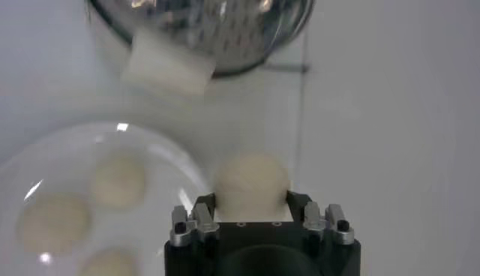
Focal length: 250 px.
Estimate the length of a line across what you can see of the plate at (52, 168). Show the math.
Actual span: about 19.5 cm
Edges: (104, 123), (104, 248)
Span in the image = 248 - 123 = 125 px
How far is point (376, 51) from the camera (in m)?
0.615
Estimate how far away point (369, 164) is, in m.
0.613
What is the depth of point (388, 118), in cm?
63.9
